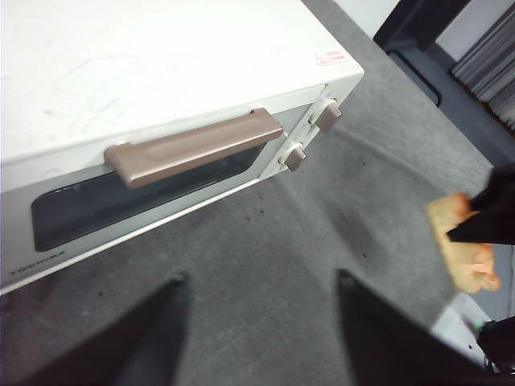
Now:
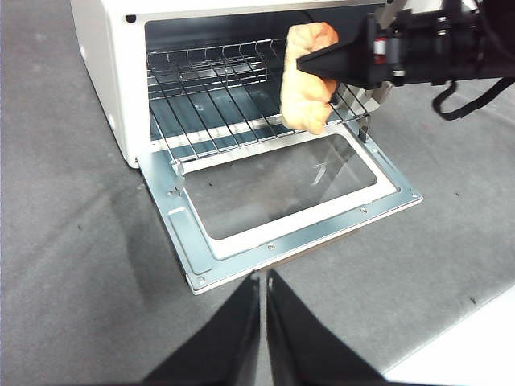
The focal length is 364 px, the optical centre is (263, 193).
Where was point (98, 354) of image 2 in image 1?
out of view
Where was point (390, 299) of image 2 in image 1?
out of view
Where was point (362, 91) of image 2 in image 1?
[275, 159]
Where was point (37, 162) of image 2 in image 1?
out of view
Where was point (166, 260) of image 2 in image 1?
out of view
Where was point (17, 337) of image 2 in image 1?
out of view
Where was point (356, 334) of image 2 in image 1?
out of view
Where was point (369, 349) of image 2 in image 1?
out of view
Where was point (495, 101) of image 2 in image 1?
[390, 144]
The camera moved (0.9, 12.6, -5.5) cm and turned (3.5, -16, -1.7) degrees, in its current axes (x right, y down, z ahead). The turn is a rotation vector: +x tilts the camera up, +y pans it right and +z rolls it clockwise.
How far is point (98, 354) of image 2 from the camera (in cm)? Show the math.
Same point in image 1: out of view, so can't triangulate
Depth by eye ≈ 30.2 cm
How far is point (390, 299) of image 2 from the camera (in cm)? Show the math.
Same point in image 1: out of view, so can't triangulate
Depth by eye ≈ 39.5 cm
